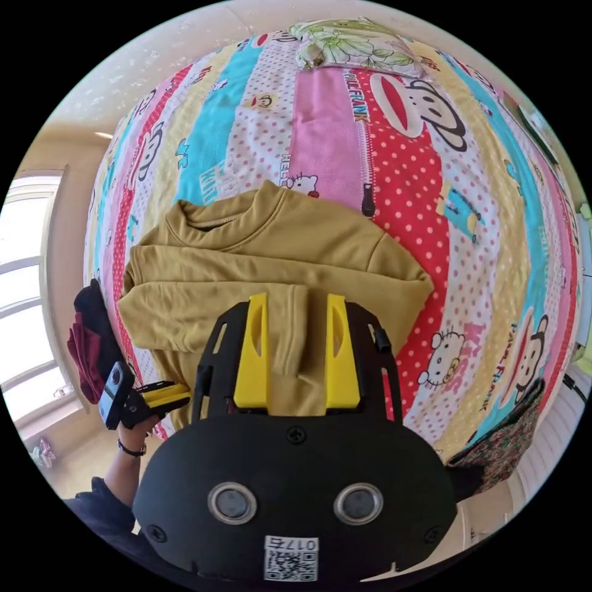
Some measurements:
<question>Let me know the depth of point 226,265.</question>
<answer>22.3 centimeters.</answer>
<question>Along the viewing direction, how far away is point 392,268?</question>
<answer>18.2 centimeters.</answer>
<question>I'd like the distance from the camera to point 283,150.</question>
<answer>20.5 centimeters.</answer>
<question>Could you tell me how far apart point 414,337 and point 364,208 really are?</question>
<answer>18.2 centimeters.</answer>
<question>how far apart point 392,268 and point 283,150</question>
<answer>23.9 centimeters.</answer>
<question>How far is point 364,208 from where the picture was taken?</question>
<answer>19.1 centimeters.</answer>
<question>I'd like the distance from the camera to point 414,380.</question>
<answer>20.0 centimeters.</answer>
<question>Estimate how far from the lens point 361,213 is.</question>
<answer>19.3 centimeters.</answer>
